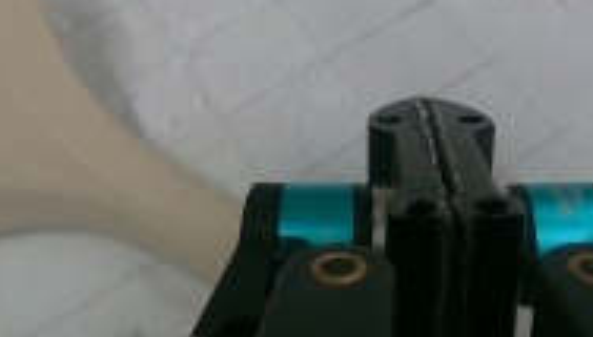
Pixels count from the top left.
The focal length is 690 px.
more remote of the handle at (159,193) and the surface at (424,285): The handle at (159,193).
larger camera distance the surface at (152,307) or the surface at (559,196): The surface at (152,307).
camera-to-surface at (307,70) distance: 13.0 centimeters.
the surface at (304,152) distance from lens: 12.2 centimeters.
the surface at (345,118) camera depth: 12.4 centimeters.
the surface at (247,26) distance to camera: 13.9 centimeters.
